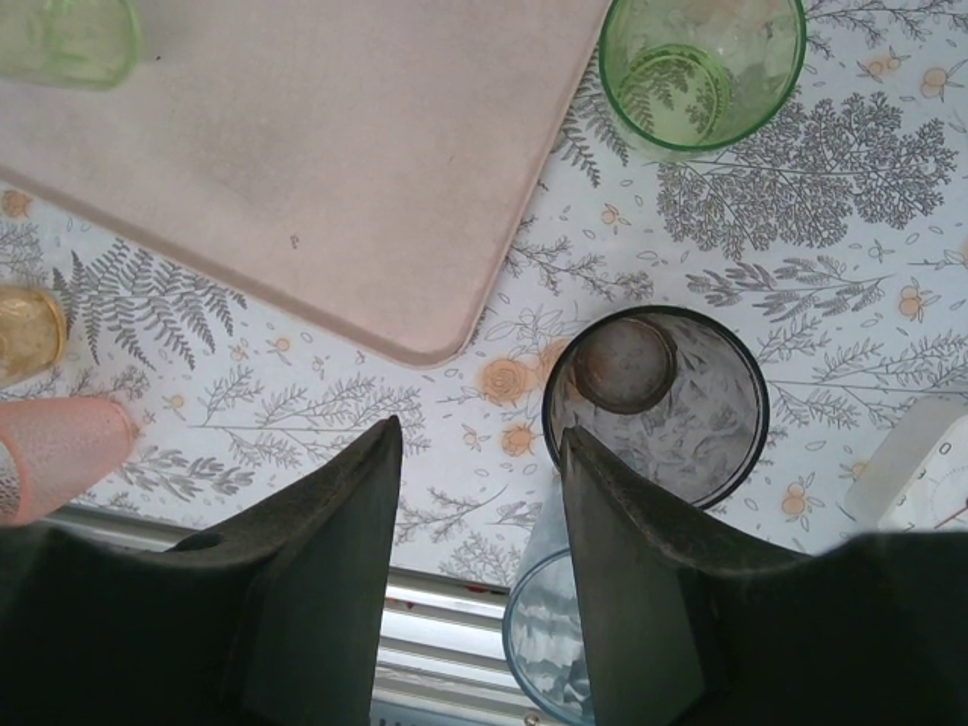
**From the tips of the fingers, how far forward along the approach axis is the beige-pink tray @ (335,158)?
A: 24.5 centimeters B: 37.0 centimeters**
A

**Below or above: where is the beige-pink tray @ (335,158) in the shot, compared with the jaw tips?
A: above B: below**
A

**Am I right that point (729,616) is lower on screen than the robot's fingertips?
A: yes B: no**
A

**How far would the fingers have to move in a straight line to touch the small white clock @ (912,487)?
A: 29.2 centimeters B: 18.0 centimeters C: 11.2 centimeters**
A

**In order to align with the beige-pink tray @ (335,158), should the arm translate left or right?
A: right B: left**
B

